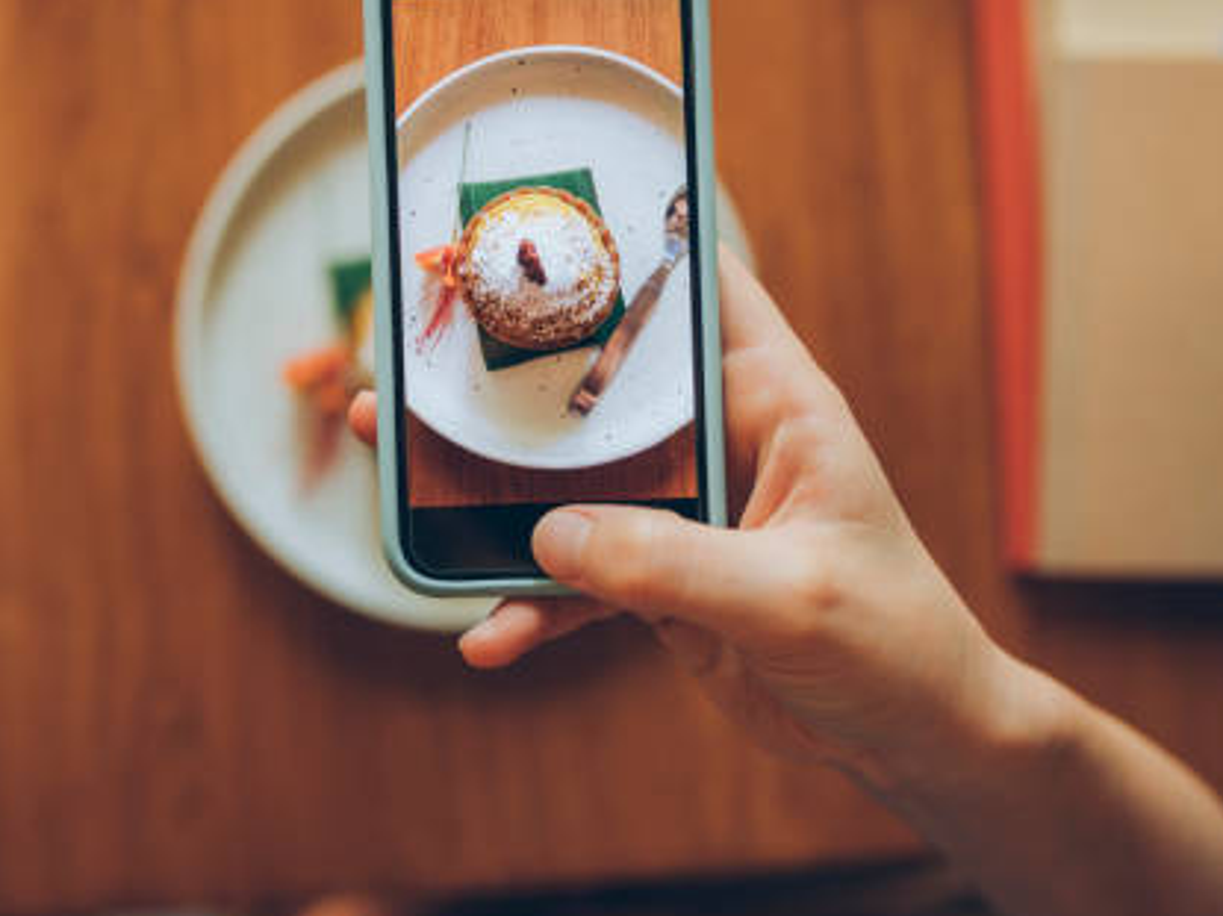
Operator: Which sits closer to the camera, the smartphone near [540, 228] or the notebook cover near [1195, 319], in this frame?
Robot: smartphone
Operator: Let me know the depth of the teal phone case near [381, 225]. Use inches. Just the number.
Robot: 15.3
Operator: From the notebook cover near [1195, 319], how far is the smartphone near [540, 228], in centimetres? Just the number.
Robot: 29.1
